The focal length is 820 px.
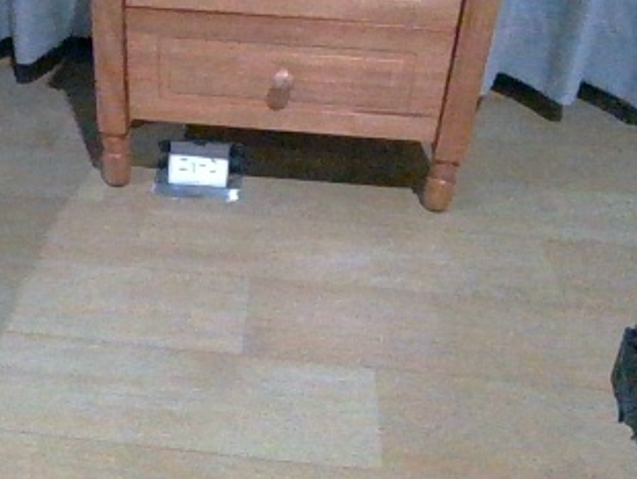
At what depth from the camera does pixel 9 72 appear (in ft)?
4.319

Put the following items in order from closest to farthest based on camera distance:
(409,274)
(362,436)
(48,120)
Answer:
1. (362,436)
2. (409,274)
3. (48,120)

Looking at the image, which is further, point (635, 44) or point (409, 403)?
point (635, 44)

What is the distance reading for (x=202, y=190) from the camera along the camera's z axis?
1.070 metres

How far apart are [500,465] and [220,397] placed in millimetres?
255

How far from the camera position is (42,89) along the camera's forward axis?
1276mm

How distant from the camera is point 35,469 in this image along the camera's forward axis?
689 mm

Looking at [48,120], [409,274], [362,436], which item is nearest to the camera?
[362,436]

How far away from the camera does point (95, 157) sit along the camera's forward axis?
112.4cm

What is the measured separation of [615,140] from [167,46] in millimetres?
722

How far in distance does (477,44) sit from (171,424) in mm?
513

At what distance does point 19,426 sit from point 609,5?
979 millimetres

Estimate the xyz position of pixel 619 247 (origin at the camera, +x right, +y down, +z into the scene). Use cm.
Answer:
(36.4, 0.8, 105.6)

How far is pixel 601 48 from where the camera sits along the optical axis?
4.136 feet

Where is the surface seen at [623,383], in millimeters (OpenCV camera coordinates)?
(37, 18, 108)

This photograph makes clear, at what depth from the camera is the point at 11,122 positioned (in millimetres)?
1183

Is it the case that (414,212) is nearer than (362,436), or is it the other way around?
(362,436)

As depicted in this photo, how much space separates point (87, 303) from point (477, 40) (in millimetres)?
509

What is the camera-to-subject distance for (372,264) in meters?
0.976

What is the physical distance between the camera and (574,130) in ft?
4.262

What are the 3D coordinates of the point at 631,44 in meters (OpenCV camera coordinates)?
(0.454, -0.287, 1.242)

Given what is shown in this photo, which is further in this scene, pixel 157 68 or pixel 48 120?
pixel 48 120

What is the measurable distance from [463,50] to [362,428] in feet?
1.374
